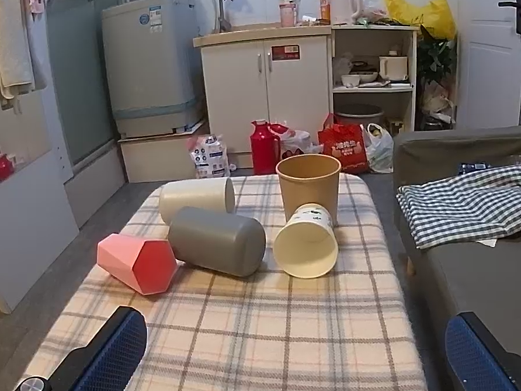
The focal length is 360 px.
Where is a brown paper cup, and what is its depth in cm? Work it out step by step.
Pixel: (309, 180)
Endpoints: (280, 185), (338, 190)
Size in the image = sqrt((338 - 280)^2 + (190 - 185)^2) = 58 px
Real size: about 7.6 cm
Distance from the camera = focal length * real size / size in the image = 360 * 7.6 / 58 = 47.2 cm
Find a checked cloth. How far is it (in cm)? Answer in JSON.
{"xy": [494, 203], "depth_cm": 84.9}
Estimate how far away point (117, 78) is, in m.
1.79
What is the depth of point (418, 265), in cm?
86.0
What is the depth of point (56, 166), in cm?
139.0
